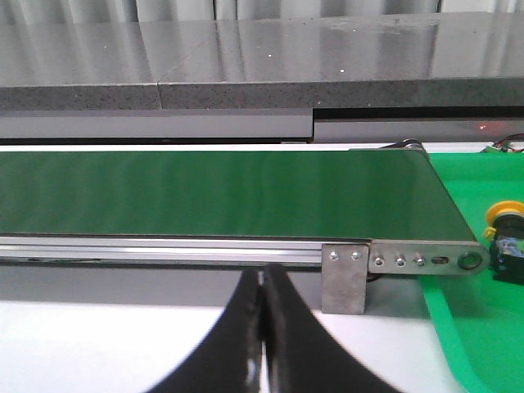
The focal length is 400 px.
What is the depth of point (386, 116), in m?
0.594
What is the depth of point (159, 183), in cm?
37.8
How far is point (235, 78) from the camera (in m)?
0.587
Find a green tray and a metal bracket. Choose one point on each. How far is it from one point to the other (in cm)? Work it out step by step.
Green tray: at (467, 327), depth ≈ 30.5 cm
Metal bracket: at (344, 279), depth ≈ 30.5 cm
Gap across the image ≈ 9.8 cm
Depth gap = 30.5 − 30.5 = 0.0 cm
Distance = √(gap across the image² + depth gap²) = √(9.8² + 0.0²) = 9.8 cm
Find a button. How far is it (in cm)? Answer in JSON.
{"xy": [506, 238], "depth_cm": 34.5}
